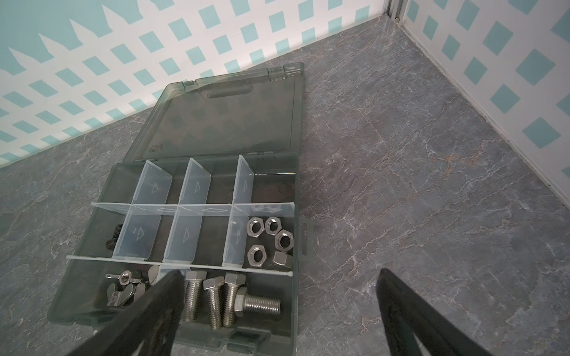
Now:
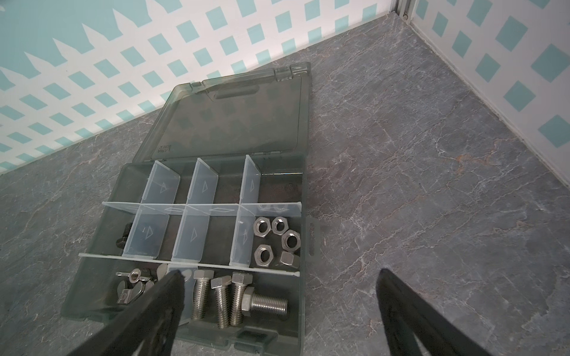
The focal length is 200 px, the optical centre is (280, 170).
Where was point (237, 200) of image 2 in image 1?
[230, 200]
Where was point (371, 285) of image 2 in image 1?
[362, 284]
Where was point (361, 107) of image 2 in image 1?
[354, 108]
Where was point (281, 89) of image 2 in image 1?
[275, 89]
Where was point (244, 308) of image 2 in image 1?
[237, 308]
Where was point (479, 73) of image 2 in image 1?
[467, 76]
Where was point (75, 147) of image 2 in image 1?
[62, 146]
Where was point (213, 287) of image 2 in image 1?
[205, 287]
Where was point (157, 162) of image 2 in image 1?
[148, 162]
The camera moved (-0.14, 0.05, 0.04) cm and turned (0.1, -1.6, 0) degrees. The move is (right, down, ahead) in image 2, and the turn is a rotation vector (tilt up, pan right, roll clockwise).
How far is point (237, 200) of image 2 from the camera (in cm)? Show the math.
Match in image 1: (230, 200)
Lens distortion: small
Corrected for the turn = (230, 200) rotated by (-0.1, 1.6, 0) degrees = (236, 200)
Disparity in x = 236 - 237 = -1 px, too small to triangulate
Estimated depth: about 30.0 cm
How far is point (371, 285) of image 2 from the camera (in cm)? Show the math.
Match in image 1: (362, 284)
Lens distortion: small, but non-square pixels can throw off triangulation
Estimated depth: about 21.9 cm
